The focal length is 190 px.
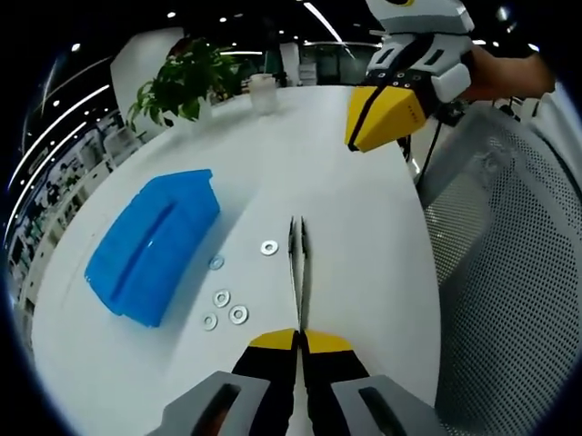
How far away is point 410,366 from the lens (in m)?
0.095

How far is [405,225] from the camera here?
0.177m

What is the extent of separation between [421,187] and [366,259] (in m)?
0.153

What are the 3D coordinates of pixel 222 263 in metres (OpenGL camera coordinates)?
(-0.074, -0.026, -0.167)

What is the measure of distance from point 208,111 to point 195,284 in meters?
0.617

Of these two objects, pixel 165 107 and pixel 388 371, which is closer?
pixel 388 371

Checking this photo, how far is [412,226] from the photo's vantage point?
0.176 meters

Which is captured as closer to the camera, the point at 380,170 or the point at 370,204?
the point at 370,204

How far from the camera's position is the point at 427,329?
11.0 centimetres

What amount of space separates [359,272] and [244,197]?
162 millimetres

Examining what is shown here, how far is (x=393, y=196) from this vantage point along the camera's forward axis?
20.8 centimetres

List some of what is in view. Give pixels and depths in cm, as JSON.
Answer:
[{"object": "tweezers", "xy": [298, 262], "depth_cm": 16.2}]

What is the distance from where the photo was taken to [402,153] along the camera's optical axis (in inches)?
11.11

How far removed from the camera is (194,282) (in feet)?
0.508

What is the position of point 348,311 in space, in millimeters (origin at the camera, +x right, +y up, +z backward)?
(34, -55, -130)

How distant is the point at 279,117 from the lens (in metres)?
0.475

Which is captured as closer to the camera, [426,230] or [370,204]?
[426,230]

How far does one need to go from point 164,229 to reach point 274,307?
11.2cm
